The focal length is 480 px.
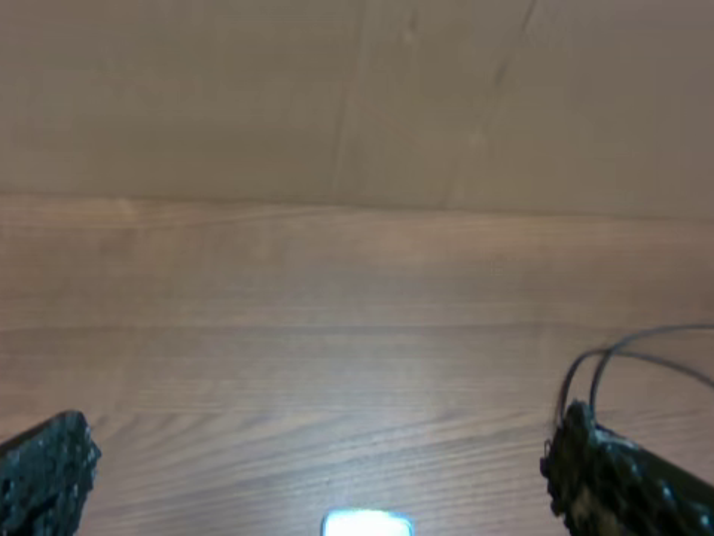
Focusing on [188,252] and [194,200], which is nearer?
[188,252]

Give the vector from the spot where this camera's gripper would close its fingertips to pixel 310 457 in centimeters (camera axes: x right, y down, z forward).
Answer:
(-3.7, 13.8, 34.0)

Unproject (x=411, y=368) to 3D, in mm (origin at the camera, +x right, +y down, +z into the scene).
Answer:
(55, 103, 498)

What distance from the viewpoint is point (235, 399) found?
0.452 m

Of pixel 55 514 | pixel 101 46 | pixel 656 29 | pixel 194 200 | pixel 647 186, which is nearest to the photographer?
pixel 55 514

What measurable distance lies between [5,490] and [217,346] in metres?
0.421

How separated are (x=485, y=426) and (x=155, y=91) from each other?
1.485 ft

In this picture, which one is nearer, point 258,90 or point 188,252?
point 258,90

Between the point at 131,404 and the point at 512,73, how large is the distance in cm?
47.2

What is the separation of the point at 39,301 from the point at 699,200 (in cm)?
79.4

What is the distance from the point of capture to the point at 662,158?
0.577m

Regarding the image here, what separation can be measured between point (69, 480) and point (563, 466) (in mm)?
95

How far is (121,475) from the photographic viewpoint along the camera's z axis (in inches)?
15.76

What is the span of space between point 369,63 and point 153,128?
227 mm

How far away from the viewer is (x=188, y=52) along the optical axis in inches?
16.48

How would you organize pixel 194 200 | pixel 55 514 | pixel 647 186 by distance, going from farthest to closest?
pixel 647 186 → pixel 194 200 → pixel 55 514

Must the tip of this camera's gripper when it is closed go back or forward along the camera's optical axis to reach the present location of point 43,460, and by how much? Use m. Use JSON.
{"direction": "back", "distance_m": 0.018}

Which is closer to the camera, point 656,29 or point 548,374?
point 656,29

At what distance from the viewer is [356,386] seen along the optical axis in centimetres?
47.9

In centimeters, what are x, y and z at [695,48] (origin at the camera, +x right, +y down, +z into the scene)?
(31.0, -20.2, 45.9)

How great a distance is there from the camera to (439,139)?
0.525m

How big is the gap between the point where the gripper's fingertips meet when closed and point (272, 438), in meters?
0.371

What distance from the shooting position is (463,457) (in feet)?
1.506

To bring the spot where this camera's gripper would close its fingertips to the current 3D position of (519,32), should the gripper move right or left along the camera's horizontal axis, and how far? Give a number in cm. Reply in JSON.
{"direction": "right", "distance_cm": 14.9}

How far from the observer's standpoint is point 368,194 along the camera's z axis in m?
0.588

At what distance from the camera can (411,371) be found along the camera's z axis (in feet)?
1.629

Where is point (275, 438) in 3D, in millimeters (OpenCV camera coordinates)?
(-75, 156, 439)
